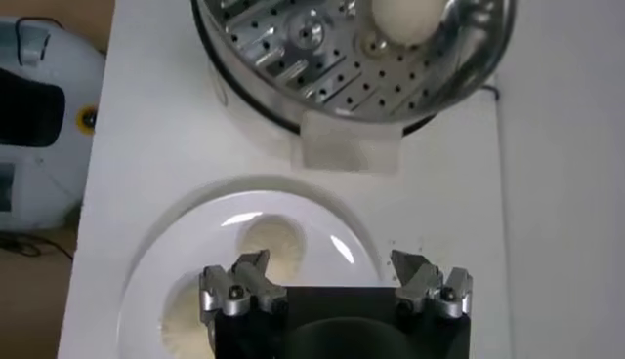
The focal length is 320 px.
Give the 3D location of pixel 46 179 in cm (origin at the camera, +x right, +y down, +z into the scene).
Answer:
(-69.6, -0.5, 81.7)

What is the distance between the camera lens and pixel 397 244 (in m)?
0.462

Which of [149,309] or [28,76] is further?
[28,76]

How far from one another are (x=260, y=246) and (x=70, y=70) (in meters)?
0.848

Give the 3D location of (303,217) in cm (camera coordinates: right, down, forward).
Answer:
(-1.7, 4.8, 42.2)

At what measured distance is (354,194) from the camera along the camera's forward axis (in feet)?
1.507

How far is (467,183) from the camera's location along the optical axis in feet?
1.648

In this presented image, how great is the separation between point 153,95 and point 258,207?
20.6 centimetres

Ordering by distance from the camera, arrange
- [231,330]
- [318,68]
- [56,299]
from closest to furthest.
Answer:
[231,330] < [318,68] < [56,299]

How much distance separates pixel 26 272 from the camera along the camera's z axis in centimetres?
98.1

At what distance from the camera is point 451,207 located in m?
0.490

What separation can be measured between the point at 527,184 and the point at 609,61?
0.183 m

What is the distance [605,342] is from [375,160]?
0.358 meters

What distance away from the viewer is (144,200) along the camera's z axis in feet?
1.309

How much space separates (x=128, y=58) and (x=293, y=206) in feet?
0.974

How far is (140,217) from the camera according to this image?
15.53 inches

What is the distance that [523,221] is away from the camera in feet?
1.610

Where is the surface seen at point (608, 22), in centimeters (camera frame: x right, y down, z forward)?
(35.4, -19.1, 38.5)

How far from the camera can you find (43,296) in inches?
38.63

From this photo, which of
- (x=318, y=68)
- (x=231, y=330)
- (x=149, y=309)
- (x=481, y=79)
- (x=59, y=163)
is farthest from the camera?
(x=59, y=163)

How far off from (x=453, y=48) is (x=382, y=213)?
23.2 centimetres

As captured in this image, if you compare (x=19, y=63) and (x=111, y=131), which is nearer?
(x=111, y=131)

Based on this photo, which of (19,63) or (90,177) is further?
(19,63)
